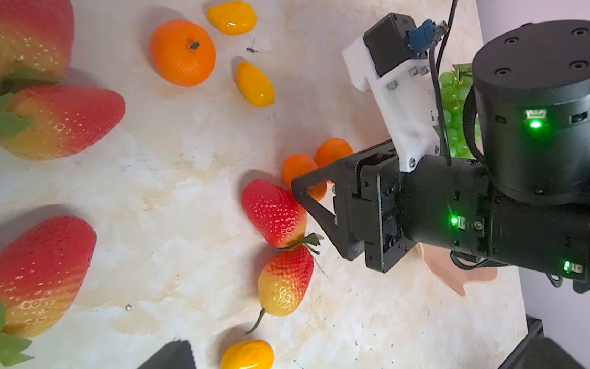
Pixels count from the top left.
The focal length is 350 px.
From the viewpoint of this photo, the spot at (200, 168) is 0.276 metres away.
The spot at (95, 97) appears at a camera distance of 0.214 metres.
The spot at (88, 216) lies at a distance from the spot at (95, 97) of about 0.066 metres.
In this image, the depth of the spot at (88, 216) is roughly 0.233 metres.
